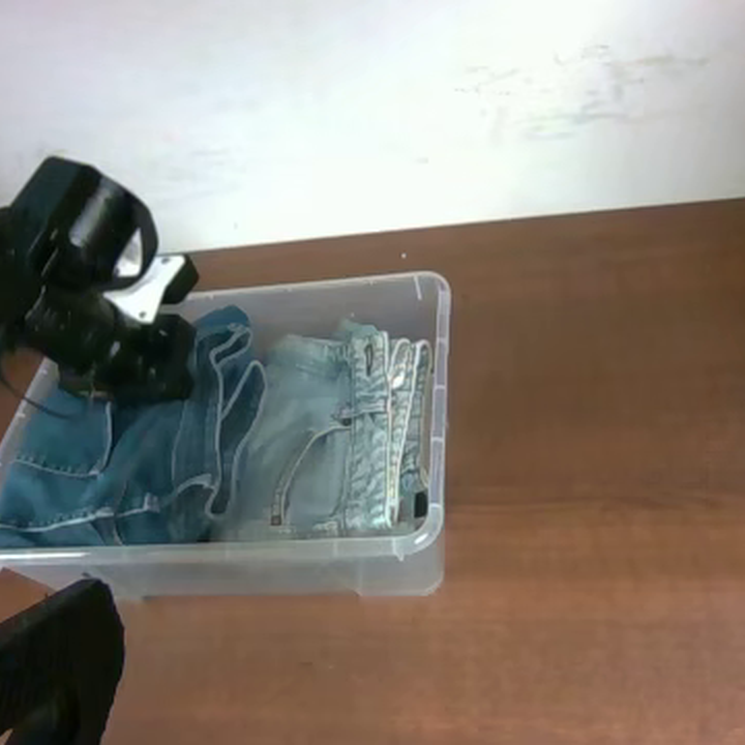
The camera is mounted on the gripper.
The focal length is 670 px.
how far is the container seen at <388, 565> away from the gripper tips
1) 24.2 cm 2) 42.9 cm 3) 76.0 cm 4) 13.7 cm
2
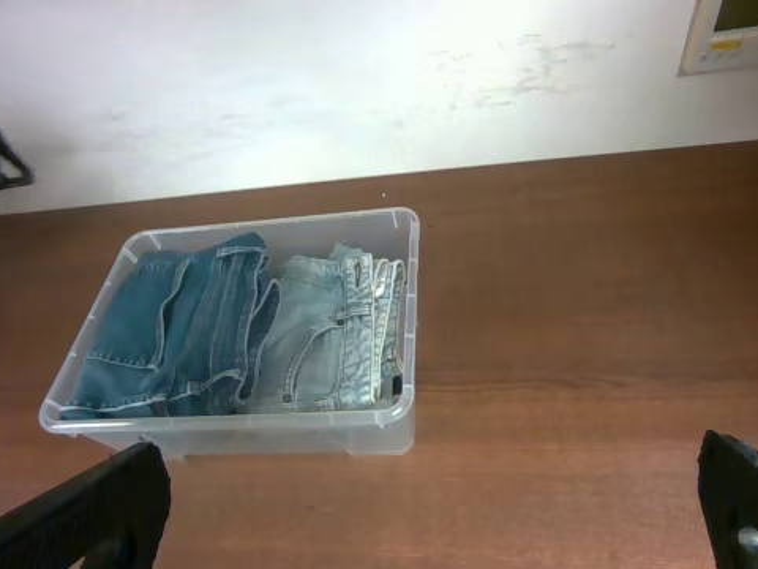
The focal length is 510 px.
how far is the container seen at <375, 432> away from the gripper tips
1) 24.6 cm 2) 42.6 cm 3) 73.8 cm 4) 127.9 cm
2
